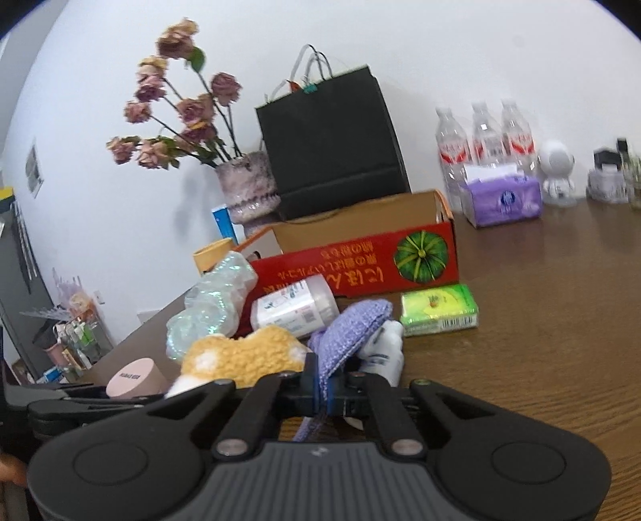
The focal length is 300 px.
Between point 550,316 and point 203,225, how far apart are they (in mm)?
887

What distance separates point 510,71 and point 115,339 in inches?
82.69

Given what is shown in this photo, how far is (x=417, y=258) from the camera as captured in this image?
0.989ft

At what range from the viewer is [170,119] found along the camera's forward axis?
71.1 centimetres

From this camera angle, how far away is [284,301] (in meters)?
0.289

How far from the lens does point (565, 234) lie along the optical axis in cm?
31.9

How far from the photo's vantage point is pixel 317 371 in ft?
0.362

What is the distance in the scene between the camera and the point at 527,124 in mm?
412

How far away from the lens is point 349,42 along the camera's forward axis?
1.595ft

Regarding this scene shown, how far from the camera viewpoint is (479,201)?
421mm

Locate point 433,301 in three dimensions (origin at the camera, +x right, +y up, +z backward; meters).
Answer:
(0.098, -0.010, -0.247)

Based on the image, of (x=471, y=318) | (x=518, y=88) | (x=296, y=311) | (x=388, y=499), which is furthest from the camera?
(x=518, y=88)

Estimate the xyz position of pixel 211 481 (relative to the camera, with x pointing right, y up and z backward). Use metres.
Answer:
(-0.020, -0.035, -0.043)

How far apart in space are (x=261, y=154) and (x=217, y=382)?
2.072 feet

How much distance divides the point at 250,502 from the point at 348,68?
0.712 m

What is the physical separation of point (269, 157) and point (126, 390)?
0.512 metres

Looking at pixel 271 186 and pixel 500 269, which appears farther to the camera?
pixel 271 186

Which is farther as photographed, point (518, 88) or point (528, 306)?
point (518, 88)

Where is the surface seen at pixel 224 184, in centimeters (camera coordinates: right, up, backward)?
(-21.5, 23.6, -61.8)

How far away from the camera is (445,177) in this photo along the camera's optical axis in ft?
1.877

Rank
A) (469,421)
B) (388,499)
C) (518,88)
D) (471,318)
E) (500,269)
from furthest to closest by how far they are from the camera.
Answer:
(518,88) → (500,269) → (471,318) → (469,421) → (388,499)

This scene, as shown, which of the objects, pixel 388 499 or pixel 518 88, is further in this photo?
pixel 518 88

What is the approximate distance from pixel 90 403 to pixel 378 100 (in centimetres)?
56.3
